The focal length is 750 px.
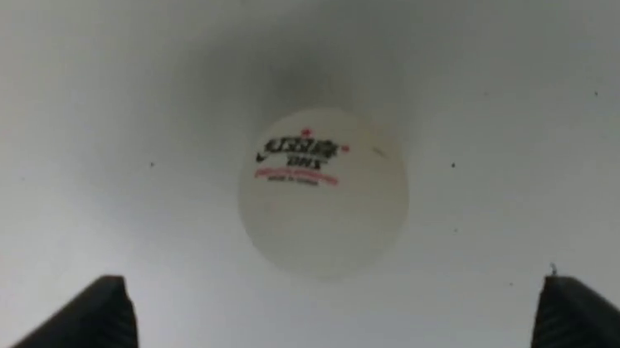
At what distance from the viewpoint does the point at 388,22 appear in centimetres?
19.0

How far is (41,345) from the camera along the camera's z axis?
0.304 feet

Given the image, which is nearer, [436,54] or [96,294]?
[96,294]

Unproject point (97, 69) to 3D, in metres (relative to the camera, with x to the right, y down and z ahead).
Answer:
(-0.052, -0.026, 0.183)

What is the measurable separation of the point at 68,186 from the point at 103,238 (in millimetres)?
16

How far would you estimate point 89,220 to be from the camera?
188 millimetres

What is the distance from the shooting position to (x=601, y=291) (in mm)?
207

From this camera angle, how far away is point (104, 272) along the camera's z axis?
190 mm

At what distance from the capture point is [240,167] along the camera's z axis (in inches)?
7.50

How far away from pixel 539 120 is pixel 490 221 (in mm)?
30

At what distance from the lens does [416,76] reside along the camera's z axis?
7.59 inches

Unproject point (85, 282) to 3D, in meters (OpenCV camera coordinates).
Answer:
(-0.056, 0.027, 0.190)

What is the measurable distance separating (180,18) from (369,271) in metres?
0.081

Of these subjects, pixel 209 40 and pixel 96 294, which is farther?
pixel 209 40

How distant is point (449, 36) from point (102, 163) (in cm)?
9.4

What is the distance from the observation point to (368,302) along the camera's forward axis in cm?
20.0

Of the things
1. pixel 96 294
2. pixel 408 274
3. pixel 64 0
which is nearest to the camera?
pixel 96 294

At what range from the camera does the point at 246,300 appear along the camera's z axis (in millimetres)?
195

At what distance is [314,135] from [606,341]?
0.263ft

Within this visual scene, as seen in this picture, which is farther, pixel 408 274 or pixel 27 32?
pixel 408 274

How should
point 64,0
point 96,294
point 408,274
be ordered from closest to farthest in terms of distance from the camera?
1. point 96,294
2. point 64,0
3. point 408,274

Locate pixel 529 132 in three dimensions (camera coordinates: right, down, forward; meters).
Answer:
(0.058, -0.011, 0.199)

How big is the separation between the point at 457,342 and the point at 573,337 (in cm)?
10.5
